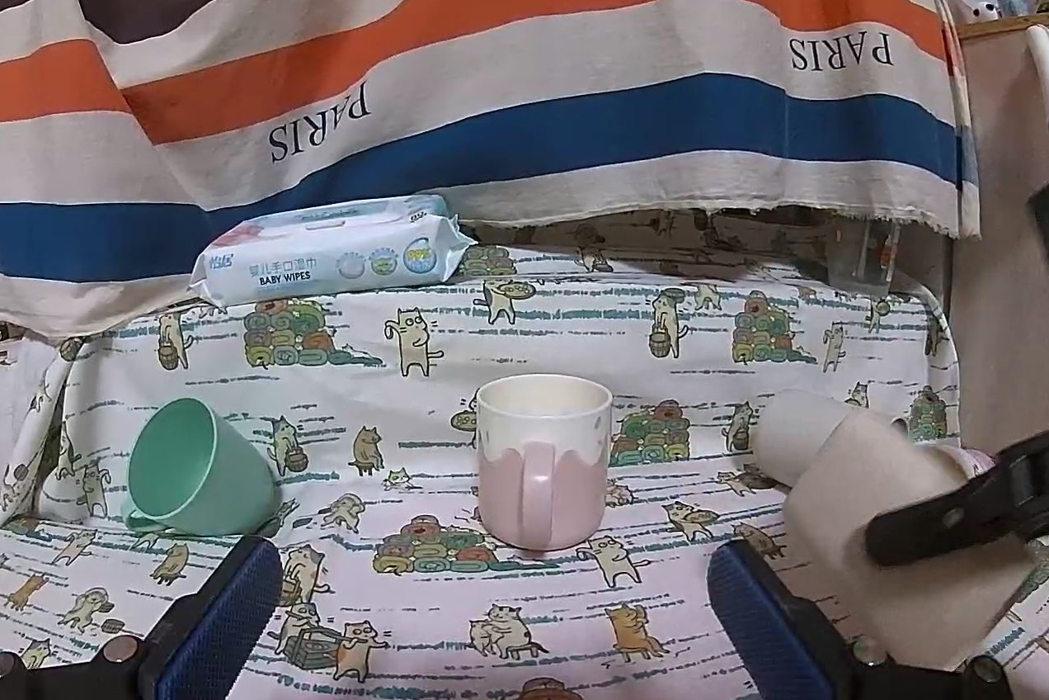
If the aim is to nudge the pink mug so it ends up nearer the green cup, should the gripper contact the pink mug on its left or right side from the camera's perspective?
right

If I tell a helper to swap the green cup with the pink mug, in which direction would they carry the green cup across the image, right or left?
right

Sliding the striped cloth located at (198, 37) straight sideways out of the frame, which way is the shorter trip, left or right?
left

